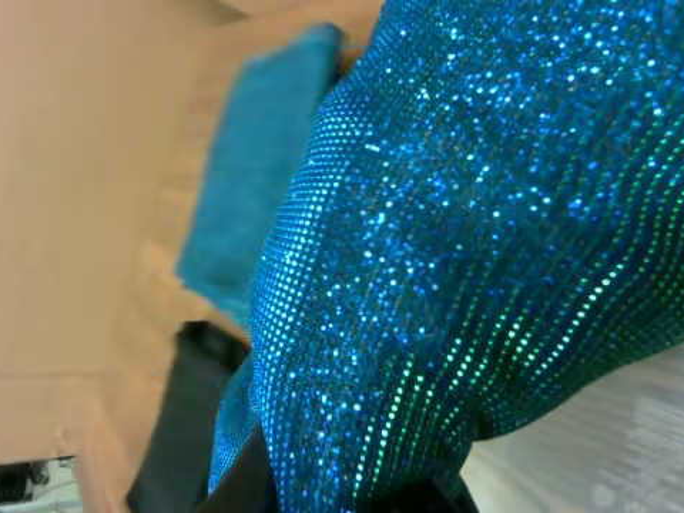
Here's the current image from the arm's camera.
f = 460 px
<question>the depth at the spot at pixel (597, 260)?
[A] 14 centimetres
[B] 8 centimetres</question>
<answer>B</answer>
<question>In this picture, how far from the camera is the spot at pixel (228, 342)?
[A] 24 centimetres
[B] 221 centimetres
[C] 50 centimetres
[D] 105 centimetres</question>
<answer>C</answer>
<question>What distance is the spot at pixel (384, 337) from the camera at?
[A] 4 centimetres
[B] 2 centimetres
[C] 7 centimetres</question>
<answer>C</answer>
